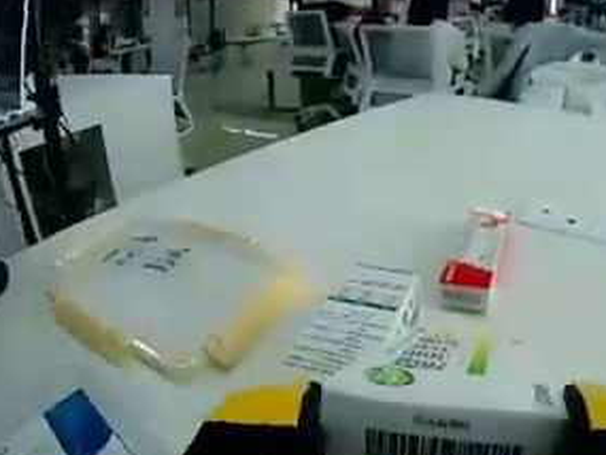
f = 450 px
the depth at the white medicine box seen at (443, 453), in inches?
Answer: Depth: 3.6 in.
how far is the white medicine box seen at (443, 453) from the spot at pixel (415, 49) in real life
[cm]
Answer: That's roughly 231.8 cm.
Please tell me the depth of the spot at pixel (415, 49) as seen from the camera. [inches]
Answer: The spot at pixel (415, 49) sits about 84.0 in away.
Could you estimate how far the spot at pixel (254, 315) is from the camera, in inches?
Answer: 13.2 in or so.
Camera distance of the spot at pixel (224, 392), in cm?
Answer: 28.1 cm from the camera.
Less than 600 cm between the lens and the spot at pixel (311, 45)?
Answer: yes
